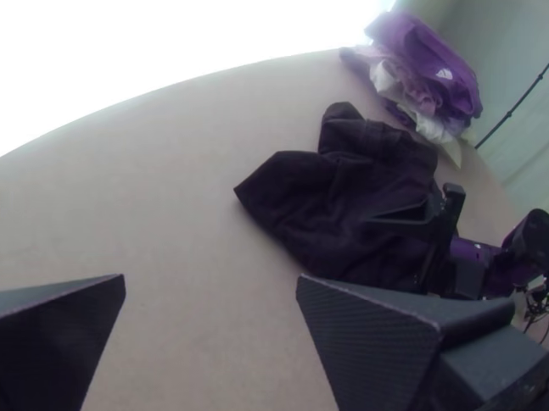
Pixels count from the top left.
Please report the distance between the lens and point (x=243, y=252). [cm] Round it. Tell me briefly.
Point (x=243, y=252) appears at a camera distance of 30 cm.

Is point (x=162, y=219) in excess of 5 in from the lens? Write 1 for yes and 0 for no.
1

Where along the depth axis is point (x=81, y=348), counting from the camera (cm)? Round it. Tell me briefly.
Measured from the camera, point (x=81, y=348) is 6 cm away.

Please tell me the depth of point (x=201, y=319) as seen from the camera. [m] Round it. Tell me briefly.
Point (x=201, y=319) is at a depth of 0.25 m.

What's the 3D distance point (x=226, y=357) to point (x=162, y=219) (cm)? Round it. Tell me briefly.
Straight-line distance, point (x=226, y=357) to point (x=162, y=219): 15 cm.

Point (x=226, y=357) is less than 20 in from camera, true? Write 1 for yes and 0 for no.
1

